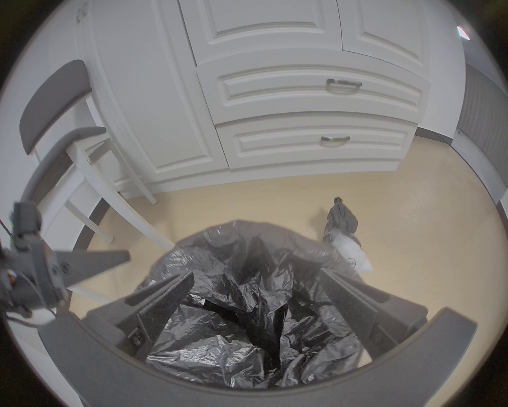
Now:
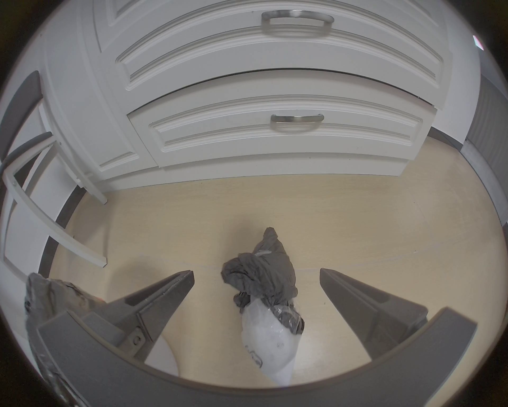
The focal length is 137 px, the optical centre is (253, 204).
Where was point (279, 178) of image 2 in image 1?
[319, 176]
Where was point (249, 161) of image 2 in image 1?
[301, 165]
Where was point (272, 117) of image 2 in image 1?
[322, 137]
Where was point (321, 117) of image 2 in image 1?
[348, 138]
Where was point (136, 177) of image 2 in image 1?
[198, 178]
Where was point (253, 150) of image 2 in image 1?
[306, 158]
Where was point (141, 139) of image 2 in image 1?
[221, 146]
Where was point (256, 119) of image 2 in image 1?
[312, 138]
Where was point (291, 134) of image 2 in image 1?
[330, 147]
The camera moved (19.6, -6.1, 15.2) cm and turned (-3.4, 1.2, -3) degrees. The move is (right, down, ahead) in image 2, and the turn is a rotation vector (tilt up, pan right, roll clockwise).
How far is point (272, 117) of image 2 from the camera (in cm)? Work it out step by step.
Same point in image 1: (322, 137)
Lens distortion: too large to triangulate
Estimated depth ≈ 24.9 cm
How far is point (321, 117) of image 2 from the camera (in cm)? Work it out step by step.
Same point in image 1: (348, 138)
Lens distortion: too large to triangulate
Estimated depth ≈ 23.1 cm
